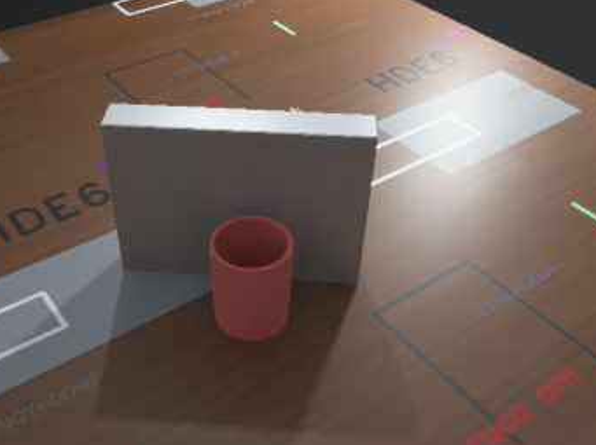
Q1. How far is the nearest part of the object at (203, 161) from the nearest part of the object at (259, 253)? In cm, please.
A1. 0.7

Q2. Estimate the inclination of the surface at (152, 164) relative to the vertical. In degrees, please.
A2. 0

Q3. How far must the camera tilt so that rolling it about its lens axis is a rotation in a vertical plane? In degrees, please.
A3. 40

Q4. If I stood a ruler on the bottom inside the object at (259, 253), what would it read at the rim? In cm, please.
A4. 5.1

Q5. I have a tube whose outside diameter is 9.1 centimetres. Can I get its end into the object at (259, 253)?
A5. No.

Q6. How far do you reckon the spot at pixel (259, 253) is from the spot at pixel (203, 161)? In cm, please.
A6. 7.1

